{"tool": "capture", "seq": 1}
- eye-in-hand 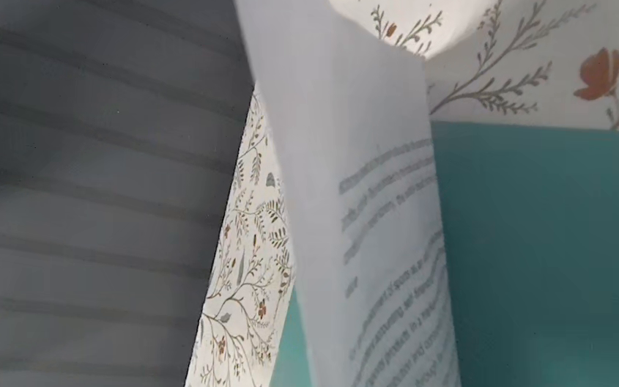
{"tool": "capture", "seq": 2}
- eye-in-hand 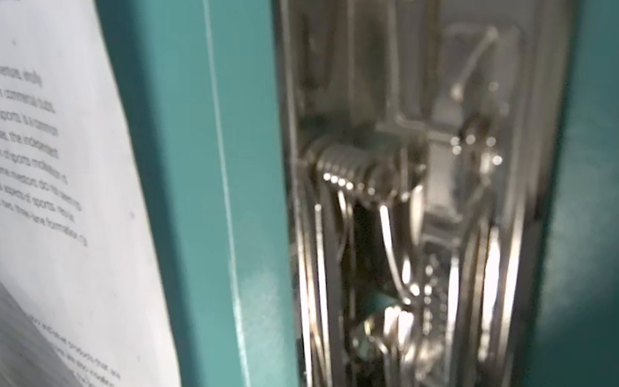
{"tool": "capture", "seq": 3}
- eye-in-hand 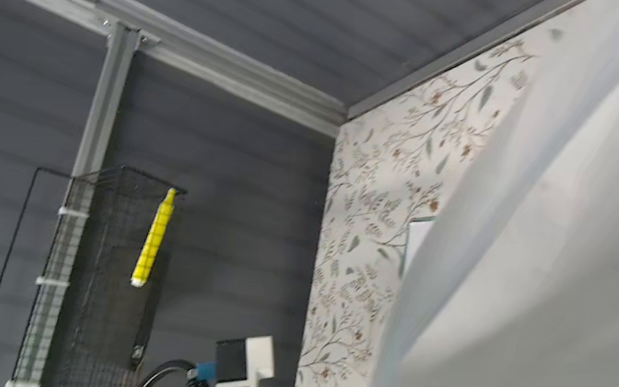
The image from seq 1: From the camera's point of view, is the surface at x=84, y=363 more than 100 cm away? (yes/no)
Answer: No
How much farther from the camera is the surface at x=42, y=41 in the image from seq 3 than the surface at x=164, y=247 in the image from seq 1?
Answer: 18.8 cm
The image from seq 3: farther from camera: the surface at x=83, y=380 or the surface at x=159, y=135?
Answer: The surface at x=159, y=135
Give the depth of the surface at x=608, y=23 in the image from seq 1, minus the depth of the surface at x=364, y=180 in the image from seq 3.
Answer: -61.8 cm
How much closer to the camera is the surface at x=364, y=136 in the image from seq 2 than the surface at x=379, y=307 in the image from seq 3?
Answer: 58.0 cm
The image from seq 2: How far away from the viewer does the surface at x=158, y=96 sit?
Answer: 9.6 cm
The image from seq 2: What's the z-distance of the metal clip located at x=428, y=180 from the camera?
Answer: 6.3 cm
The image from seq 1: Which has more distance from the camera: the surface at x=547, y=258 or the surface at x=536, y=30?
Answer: The surface at x=536, y=30
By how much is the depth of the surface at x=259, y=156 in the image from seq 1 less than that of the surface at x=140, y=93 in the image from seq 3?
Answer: 34.1 cm
